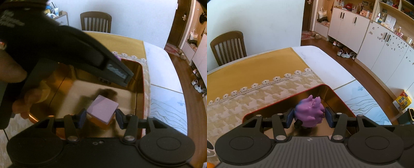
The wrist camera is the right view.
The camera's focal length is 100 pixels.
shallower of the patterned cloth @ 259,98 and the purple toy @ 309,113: purple toy
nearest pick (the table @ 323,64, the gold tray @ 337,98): gold tray
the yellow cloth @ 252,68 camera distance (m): 0.29
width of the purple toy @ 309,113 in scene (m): 0.04
